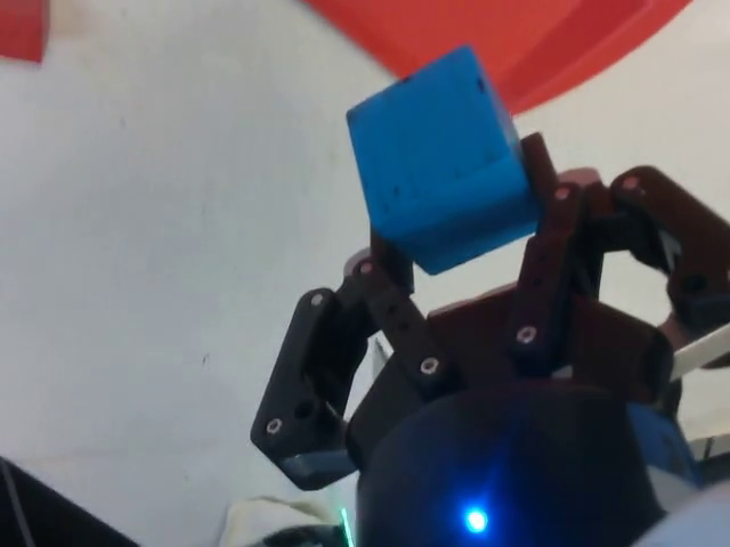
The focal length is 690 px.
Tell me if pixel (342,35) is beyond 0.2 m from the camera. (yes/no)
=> yes
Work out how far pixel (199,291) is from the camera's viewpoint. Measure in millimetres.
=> Close to 557 mm.
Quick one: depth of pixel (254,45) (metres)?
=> Looks like 0.410 m.
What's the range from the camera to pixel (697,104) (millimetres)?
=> Close to 496 mm.
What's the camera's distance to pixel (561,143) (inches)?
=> Roughly 20.0 in.
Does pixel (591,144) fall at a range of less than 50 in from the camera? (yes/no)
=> yes
